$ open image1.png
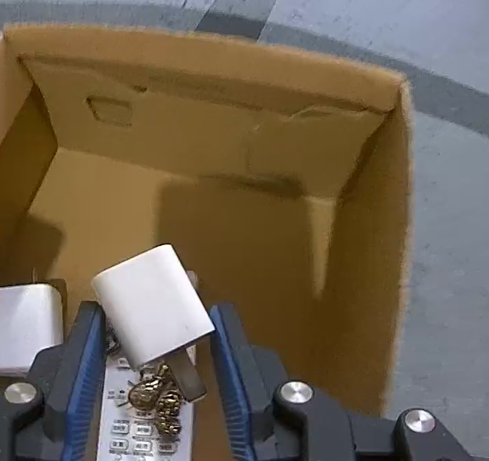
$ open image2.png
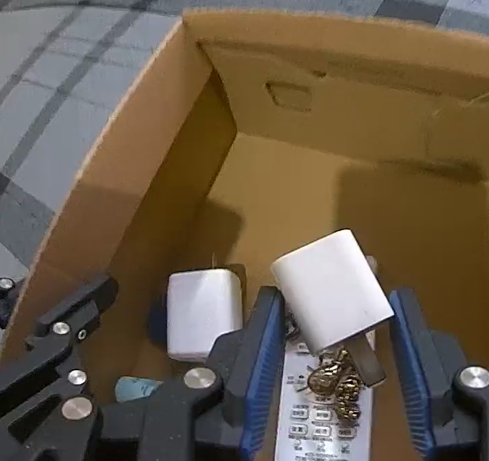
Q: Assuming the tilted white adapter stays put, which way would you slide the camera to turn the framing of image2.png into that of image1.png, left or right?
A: right
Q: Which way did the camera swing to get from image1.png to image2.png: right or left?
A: left
